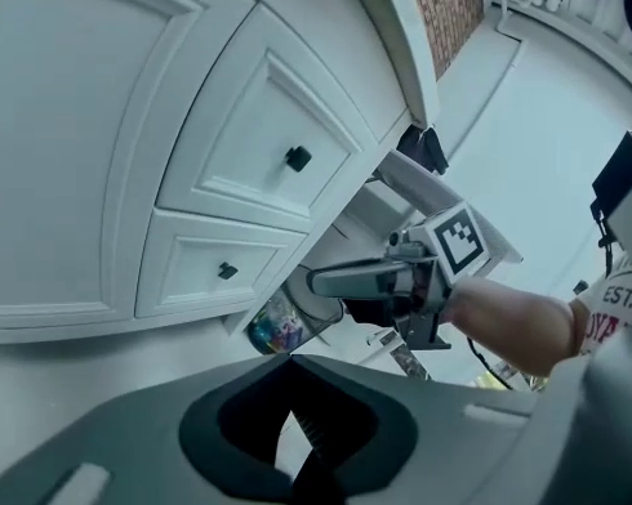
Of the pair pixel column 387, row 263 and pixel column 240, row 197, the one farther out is pixel column 240, row 197.
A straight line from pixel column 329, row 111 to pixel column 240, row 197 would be 16 centimetres long.
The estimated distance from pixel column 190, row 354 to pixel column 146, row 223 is 43 centimetres.
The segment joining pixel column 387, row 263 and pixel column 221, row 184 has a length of 21 centimetres.
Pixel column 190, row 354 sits 42 centimetres from the camera.
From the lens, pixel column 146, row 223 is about 17 centimetres away.
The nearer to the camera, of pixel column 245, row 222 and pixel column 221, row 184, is pixel column 221, row 184.
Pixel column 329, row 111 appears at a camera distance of 23 centimetres.
